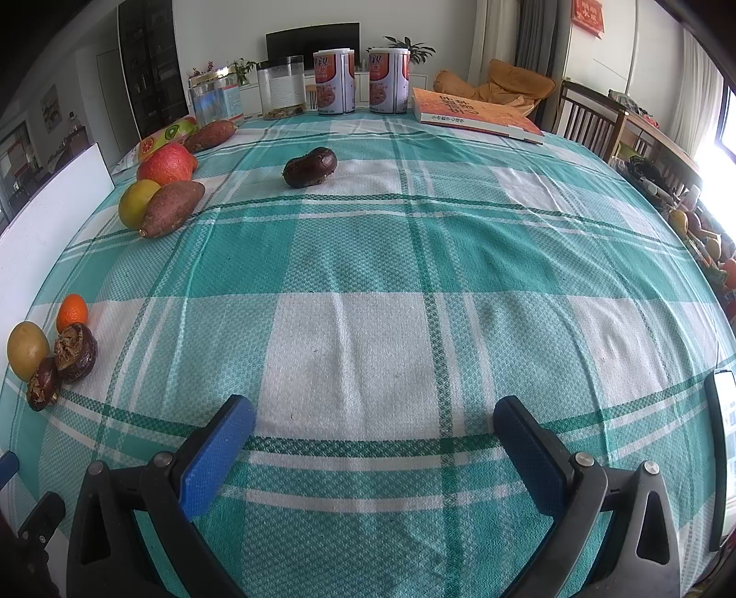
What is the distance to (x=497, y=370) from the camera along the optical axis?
11.9cm

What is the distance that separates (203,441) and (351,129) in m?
0.377

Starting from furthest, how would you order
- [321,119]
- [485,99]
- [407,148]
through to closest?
1. [485,99]
2. [321,119]
3. [407,148]

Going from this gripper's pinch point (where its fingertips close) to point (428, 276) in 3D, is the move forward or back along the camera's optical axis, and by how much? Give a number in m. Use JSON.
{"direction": "forward", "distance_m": 0.024}

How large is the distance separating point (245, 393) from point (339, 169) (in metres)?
0.206

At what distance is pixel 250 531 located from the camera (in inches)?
3.03

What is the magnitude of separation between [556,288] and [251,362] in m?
0.178

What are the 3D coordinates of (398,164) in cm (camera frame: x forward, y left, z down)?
(23.9, -2.5, -14.3)

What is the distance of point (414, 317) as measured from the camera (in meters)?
0.137

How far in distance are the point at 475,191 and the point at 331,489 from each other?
233mm

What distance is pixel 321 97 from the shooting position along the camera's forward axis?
13.65 inches

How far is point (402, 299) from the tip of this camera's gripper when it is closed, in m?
0.050

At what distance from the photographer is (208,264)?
162 mm

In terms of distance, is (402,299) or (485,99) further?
(485,99)

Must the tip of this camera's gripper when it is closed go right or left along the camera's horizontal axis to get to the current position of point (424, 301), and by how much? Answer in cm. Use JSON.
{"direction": "right", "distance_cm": 2.6}

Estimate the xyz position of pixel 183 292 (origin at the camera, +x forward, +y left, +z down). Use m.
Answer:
(0.146, 0.116, -0.015)

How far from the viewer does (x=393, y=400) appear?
0.366 feet

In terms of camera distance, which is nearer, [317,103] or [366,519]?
[366,519]

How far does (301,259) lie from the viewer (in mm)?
162

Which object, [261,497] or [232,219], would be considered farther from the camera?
[232,219]

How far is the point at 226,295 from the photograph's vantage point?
0.144m

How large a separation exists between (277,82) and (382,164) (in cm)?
30.7

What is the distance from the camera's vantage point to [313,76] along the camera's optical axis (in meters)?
0.345

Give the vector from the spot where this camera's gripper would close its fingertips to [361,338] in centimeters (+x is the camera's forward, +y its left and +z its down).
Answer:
(0.0, 0.6, -2.7)

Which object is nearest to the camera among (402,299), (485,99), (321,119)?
(402,299)

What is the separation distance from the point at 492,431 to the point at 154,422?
153mm

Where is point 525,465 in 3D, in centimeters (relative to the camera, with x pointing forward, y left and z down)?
(7.4, -5.1, 4.9)
